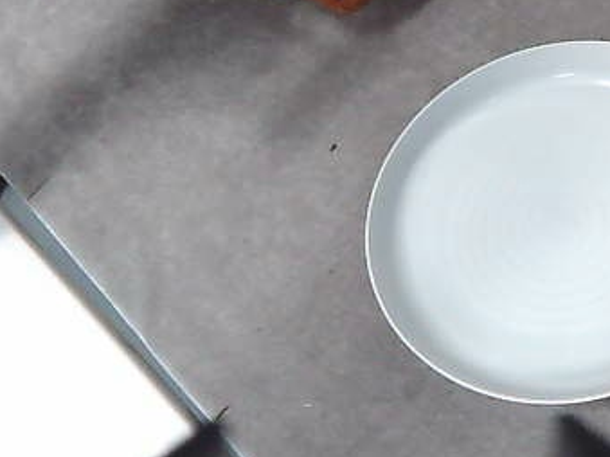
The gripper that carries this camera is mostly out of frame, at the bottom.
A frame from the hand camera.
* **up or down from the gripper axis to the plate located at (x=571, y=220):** Down.
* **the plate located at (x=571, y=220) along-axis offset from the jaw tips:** 26.3 cm.
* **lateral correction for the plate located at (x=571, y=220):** Right.
